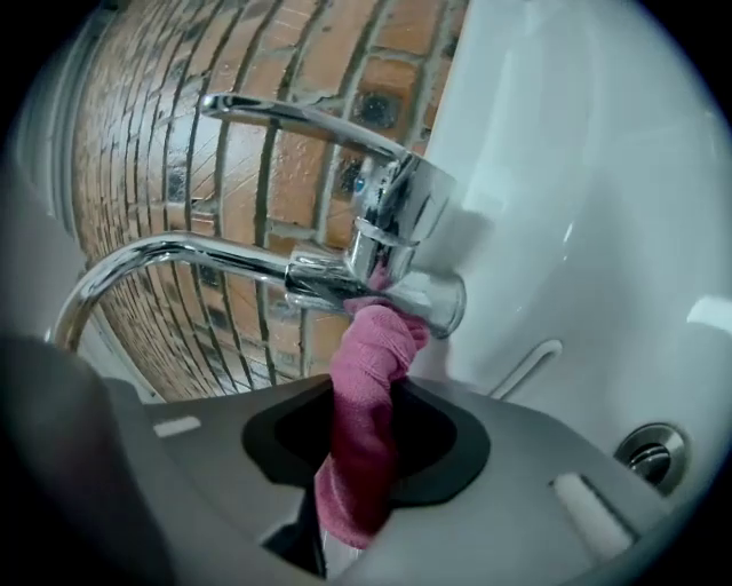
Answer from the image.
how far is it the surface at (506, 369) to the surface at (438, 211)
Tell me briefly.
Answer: As the crow flies, the surface at (506, 369) to the surface at (438, 211) is 7.9 centimeters.
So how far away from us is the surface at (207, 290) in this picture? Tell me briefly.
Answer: The estimated depth of the surface at (207, 290) from the camera is 19.7 centimeters.
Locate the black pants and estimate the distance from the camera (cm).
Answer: I can't tell, because I don't see any black pants.
